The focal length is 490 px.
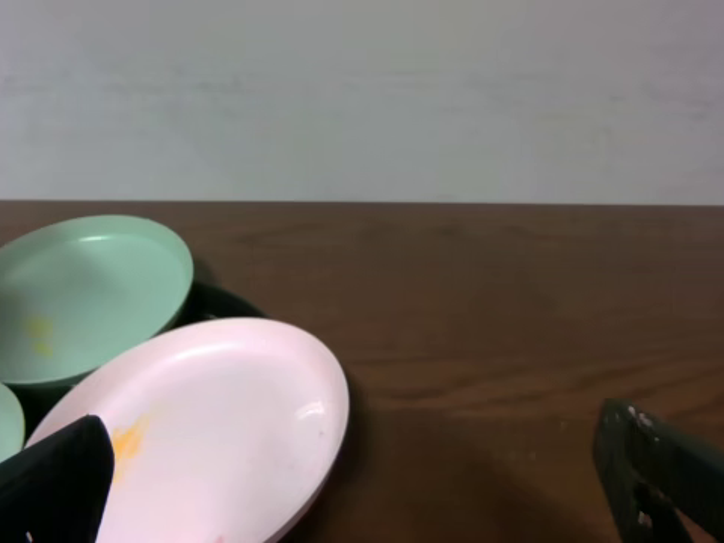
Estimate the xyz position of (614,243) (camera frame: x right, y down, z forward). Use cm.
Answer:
(26.2, -2.9, 52.1)

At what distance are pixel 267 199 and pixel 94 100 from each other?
22.3 cm

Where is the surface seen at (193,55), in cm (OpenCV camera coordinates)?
(-17.9, -23.0, 50.9)

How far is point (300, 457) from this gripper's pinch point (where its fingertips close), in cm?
17.7

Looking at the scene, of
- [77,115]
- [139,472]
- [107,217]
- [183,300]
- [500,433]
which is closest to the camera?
[139,472]

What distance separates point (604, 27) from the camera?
19.56 inches

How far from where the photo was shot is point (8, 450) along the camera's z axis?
270mm

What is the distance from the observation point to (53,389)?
314 millimetres

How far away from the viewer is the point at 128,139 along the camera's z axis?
0.559 m

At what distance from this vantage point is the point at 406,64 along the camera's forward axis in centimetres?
51.5

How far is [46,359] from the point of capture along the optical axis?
1.108 ft

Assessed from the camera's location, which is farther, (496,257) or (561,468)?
(496,257)

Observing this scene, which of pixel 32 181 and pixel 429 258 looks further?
pixel 32 181

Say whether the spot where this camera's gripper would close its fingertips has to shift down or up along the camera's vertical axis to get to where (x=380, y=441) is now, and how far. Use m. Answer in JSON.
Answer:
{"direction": "down", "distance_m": 0.070}

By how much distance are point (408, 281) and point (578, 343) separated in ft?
0.494

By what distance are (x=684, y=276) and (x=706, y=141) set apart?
0.194 m

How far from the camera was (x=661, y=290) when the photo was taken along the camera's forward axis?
0.448m

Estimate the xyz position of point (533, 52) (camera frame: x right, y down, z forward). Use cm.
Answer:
(17.5, -22.6, 50.8)

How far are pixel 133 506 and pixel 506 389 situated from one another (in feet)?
0.790

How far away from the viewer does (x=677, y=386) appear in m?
0.348

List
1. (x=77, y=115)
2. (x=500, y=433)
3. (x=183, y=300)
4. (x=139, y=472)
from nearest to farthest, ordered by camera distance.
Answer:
1. (x=139, y=472)
2. (x=500, y=433)
3. (x=183, y=300)
4. (x=77, y=115)

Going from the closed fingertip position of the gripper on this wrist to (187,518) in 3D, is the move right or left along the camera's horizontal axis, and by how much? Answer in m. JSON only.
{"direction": "left", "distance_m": 0.083}

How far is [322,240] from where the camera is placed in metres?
0.520

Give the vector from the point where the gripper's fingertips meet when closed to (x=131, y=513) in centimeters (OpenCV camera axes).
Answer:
(-11.3, 8.9, 14.8)

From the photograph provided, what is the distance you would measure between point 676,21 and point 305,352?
494mm

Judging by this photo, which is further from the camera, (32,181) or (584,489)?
(32,181)

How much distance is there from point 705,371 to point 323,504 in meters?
0.288
